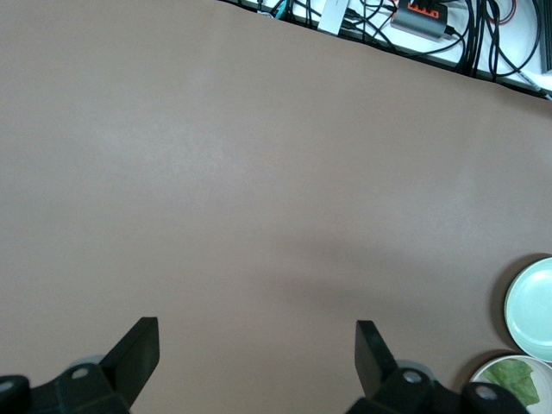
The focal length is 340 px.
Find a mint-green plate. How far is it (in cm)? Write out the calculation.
Position in the image: (528, 308)
Opposite edges: (528, 266), (528, 354)
Apparent size = 354 - 266 = 88 px
True size ≈ 16.1 cm
Distance from the camera = focal length · true size / apparent size = 340 · 16.1 / 88 = 62.2 cm
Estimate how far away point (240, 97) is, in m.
0.60
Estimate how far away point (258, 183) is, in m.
0.61
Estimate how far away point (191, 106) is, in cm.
60.2
